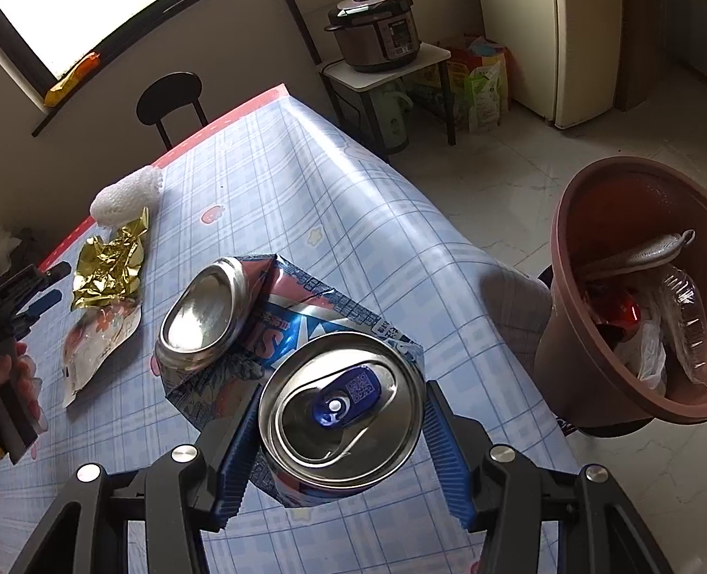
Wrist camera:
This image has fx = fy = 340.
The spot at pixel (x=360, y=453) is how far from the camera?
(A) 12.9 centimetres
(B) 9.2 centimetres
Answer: (B) 9.2 centimetres
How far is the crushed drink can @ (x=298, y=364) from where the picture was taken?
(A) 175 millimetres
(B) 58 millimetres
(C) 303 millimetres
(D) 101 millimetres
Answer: (D) 101 millimetres
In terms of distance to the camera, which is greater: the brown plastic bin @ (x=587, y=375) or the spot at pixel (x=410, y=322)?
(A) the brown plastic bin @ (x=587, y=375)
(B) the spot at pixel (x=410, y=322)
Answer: (A) the brown plastic bin @ (x=587, y=375)
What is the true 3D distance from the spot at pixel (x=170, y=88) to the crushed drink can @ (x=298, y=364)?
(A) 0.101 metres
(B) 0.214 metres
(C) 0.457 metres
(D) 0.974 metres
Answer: (D) 0.974 metres
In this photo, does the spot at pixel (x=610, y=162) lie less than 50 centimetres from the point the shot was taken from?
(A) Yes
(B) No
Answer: (A) Yes
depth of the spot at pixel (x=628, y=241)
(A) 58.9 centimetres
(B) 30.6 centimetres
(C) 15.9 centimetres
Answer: (B) 30.6 centimetres
